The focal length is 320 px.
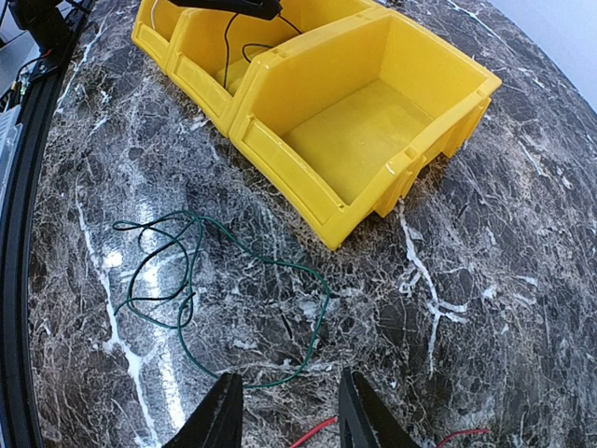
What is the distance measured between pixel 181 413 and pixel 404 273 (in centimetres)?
18.3

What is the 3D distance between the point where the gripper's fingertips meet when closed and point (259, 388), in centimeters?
11.1

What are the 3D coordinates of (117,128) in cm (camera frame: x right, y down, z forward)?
(-18.0, -10.1, 29.1)

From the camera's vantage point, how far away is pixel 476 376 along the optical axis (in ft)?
0.59

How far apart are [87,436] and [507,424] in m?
0.31

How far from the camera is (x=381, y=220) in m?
0.23

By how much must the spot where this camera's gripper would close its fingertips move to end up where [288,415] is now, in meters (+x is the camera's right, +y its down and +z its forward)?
(-0.001, 0.070, 0.087)

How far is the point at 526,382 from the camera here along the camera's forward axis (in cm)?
17.3

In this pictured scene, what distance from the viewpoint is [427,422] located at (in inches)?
6.75

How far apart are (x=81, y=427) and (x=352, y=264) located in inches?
9.60

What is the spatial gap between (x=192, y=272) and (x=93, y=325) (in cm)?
9.4

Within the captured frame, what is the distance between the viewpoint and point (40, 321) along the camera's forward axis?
0.21 m

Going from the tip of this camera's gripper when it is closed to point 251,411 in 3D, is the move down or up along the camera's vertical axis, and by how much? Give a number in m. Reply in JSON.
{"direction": "down", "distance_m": 0.069}

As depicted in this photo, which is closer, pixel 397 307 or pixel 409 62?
pixel 397 307

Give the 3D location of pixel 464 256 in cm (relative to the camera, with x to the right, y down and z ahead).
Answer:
(13.2, 2.4, 21.8)

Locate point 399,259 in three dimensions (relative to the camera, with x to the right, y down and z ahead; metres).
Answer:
(0.079, 0.025, 0.220)

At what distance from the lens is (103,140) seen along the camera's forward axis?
285 mm

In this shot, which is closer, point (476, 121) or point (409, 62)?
point (476, 121)

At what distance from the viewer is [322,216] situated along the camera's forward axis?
19.8 cm

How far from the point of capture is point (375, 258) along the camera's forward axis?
22.1cm

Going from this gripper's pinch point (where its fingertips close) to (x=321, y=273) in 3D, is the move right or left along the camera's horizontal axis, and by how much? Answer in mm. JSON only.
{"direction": "right", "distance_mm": 22}

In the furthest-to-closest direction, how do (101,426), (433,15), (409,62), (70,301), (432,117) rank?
1. (433,15)
2. (432,117)
3. (409,62)
4. (70,301)
5. (101,426)

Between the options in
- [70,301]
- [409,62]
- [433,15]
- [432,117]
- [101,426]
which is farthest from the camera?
[433,15]

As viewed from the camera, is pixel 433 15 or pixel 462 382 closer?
pixel 462 382

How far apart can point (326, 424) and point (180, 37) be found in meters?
0.34

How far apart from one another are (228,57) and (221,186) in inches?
5.85

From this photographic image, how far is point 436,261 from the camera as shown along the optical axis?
21.7 cm
